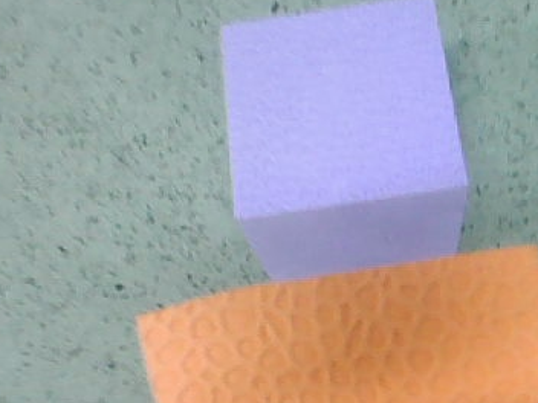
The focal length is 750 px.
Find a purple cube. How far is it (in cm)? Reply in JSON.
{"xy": [352, 180], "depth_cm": 19.4}
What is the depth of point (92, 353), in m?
0.25
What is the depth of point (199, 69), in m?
0.28
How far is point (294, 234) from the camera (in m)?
0.20
